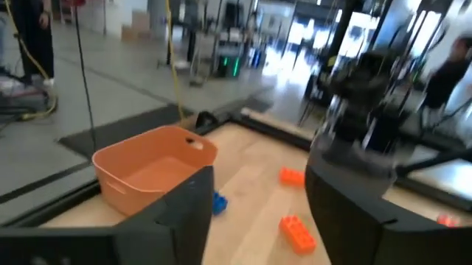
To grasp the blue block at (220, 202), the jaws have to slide left.
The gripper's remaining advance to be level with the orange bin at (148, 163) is 35.5 cm.
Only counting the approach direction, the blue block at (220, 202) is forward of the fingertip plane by 26.9 cm.
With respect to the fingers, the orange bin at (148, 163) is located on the left.
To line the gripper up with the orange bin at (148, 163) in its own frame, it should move 20.0 cm left and 17.2 cm down.
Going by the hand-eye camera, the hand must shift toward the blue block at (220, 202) down.
